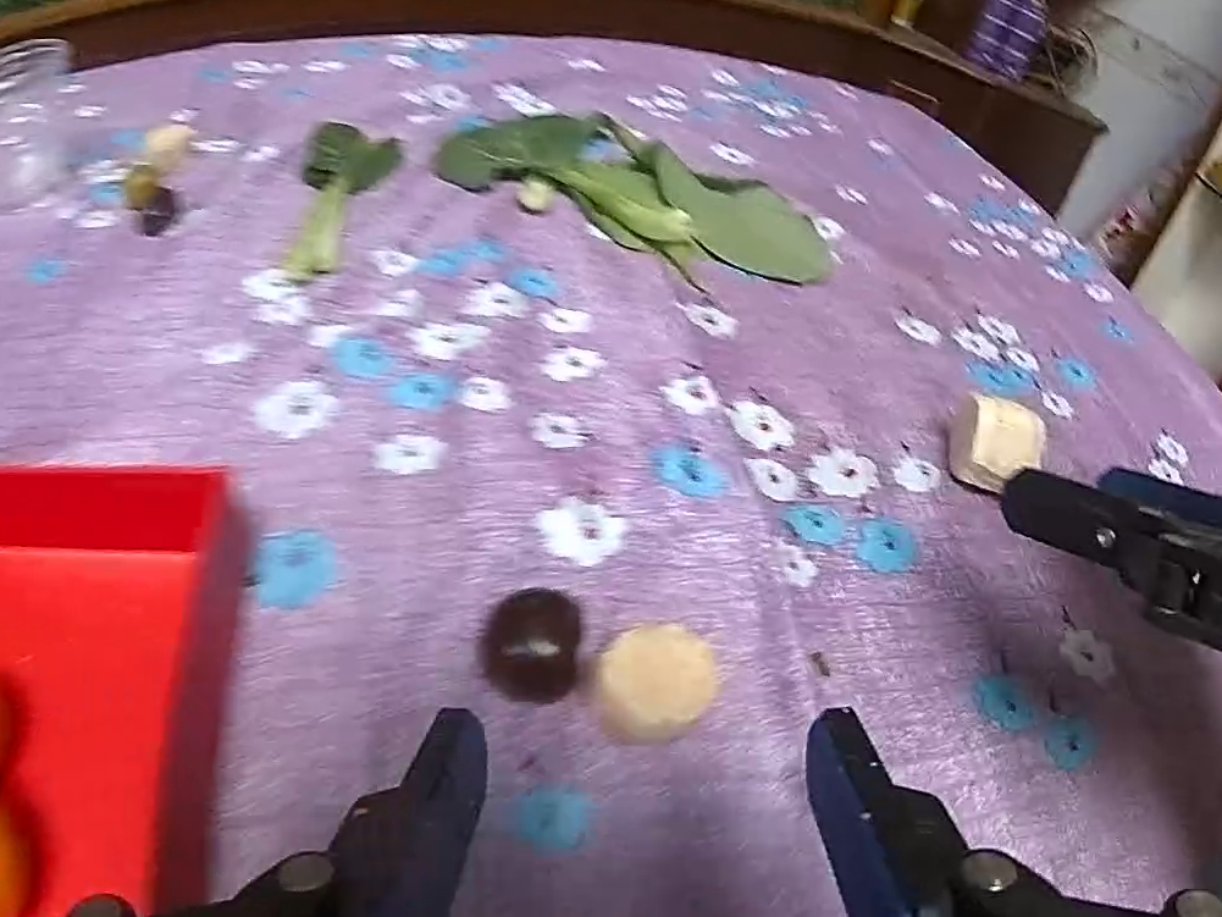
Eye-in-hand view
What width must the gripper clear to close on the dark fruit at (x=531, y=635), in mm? 23 mm.
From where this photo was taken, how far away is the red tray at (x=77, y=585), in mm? 167 mm.
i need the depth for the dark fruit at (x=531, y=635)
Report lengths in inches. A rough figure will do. 7 in.
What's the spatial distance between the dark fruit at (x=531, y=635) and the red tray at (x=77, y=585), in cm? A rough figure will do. 13 cm.
